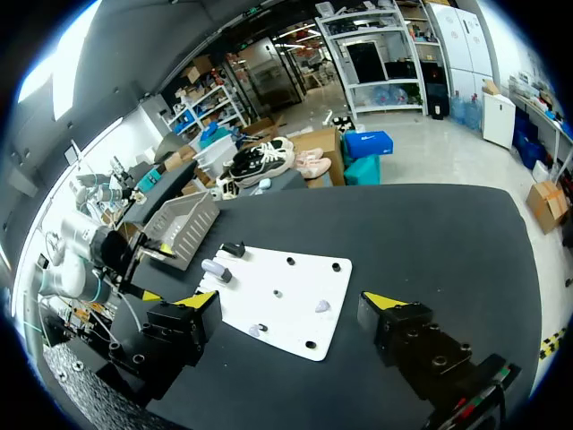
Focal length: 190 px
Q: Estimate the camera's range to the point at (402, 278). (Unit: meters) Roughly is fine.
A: About 0.23 m
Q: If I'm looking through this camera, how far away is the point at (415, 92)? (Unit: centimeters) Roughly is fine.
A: About 183 cm
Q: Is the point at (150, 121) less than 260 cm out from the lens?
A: No
